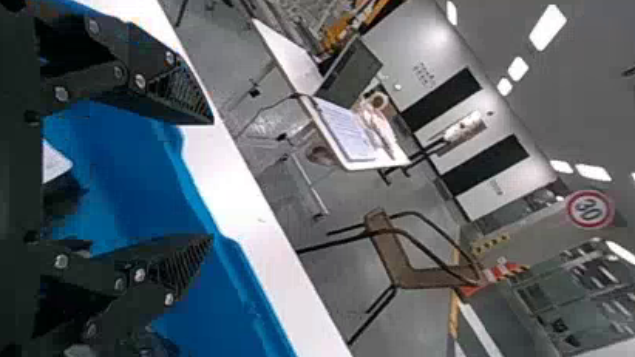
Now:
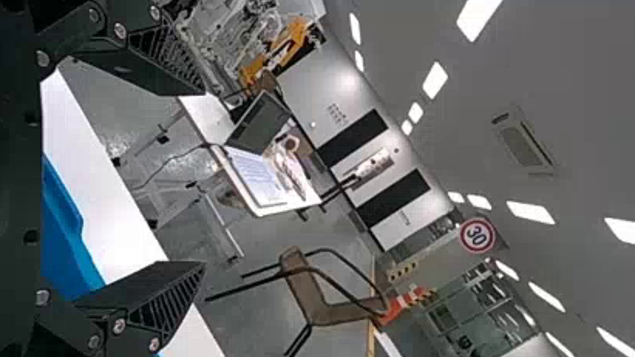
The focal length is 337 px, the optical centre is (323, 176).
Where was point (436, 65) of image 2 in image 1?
[551, 8]
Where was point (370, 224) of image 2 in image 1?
[455, 192]
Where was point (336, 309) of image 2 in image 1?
[421, 274]
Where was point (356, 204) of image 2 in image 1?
[441, 171]
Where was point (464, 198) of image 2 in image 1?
[572, 168]
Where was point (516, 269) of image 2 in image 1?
[634, 253]
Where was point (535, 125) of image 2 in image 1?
out of view
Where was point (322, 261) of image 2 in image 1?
[407, 225]
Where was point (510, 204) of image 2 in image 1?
out of view
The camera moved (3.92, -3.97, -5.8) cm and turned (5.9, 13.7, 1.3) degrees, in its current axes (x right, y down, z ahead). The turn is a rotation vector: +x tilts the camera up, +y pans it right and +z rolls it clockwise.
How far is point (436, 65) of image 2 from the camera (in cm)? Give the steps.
Same point in image 1: (551, 8)
Lens distortion: small
With the camera's turn undone = (551, 8) rotated by (-5.9, -13.7, -1.3) degrees = (439, 62)
Parallax in x = 439 - 436 = 3 px, too small to triangulate
Depth by eye ≈ 470.0 cm
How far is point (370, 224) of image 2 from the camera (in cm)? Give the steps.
Same point in image 1: (455, 192)
Lens distortion: small
With the camera's turn undone = (455, 192) rotated by (-5.9, -13.7, -1.3) degrees = (370, 223)
Parallax in y = 223 - 224 = -1 px, too small to triangulate
Depth by eye ≈ 950.6 cm
